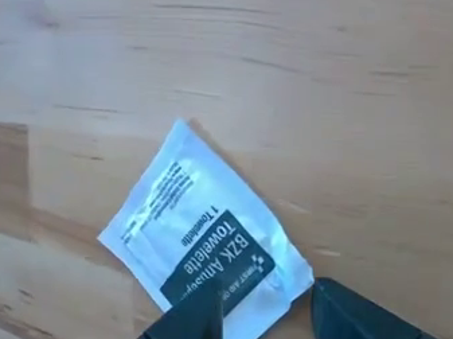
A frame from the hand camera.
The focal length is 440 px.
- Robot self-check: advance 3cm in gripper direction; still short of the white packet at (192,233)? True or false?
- False.
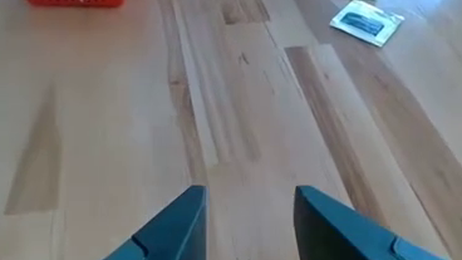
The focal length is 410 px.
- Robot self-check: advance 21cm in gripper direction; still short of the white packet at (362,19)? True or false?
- True.
